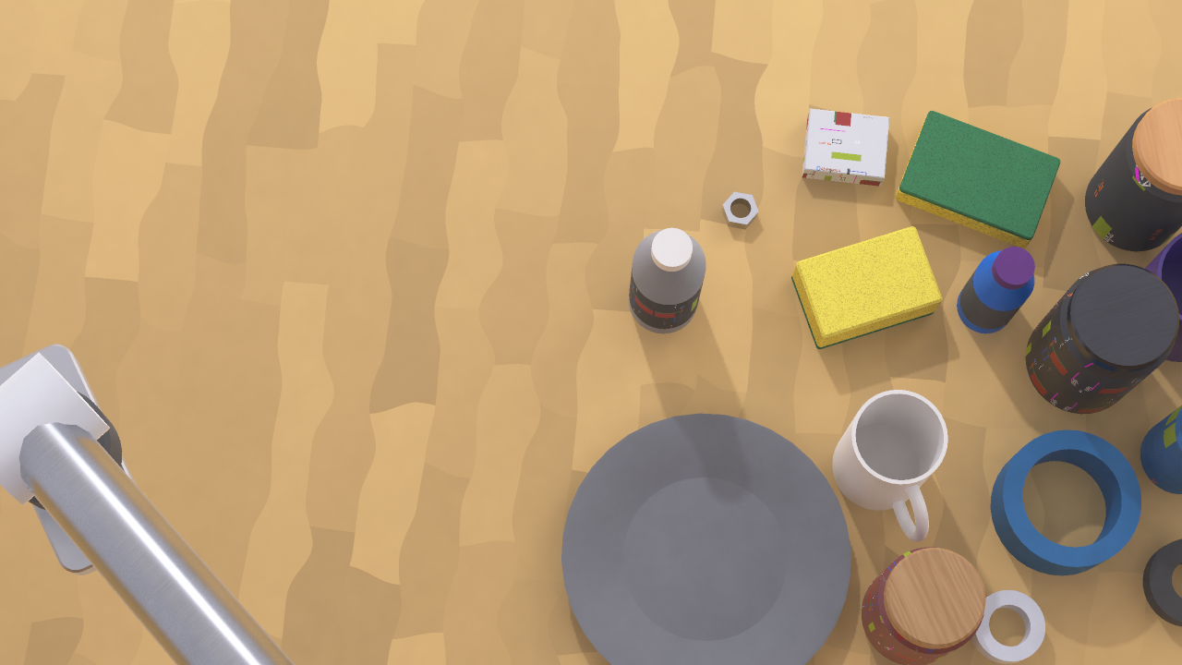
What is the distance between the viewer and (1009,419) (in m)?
1.645

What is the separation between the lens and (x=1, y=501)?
1619mm

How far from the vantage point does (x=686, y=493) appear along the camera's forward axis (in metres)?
1.623

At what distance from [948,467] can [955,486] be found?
15mm

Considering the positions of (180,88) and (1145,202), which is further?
(180,88)

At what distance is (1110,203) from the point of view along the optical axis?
162.4 centimetres

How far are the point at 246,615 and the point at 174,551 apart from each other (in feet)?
0.170

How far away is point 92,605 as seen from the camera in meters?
1.599

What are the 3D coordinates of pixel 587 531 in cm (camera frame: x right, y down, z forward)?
(-0.3, 15.4, 160.3)

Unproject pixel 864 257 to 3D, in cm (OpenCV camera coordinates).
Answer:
(21.7, -6.0, 163.6)

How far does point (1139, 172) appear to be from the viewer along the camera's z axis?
1.555 metres

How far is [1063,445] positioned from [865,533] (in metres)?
0.167

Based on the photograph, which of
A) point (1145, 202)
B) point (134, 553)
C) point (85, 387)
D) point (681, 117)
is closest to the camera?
point (134, 553)

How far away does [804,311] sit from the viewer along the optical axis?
166.0cm

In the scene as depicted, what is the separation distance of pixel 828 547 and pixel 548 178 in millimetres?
376

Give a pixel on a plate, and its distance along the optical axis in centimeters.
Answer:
(705, 548), 161.2 centimeters

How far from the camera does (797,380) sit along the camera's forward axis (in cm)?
165.2
